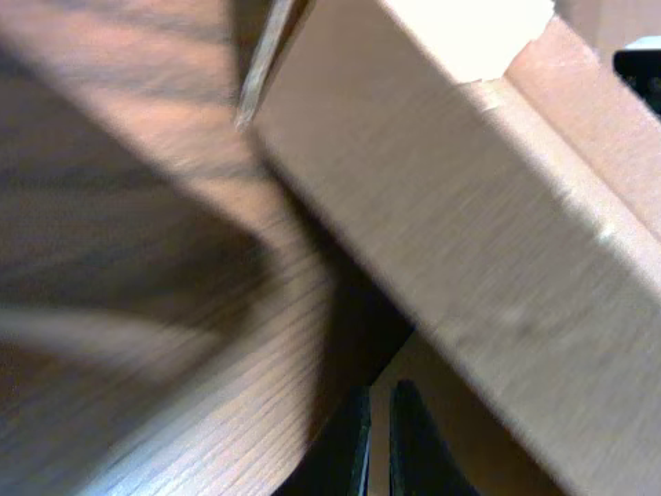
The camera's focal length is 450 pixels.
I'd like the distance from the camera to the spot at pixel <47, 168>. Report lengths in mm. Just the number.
67
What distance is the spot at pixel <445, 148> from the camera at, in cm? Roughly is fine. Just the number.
7
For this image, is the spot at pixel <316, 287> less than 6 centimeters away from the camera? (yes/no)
No.
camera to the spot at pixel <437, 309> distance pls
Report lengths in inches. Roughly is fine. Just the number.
3
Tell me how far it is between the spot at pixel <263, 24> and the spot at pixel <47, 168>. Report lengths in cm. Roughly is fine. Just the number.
5
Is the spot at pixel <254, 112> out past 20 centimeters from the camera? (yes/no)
No.
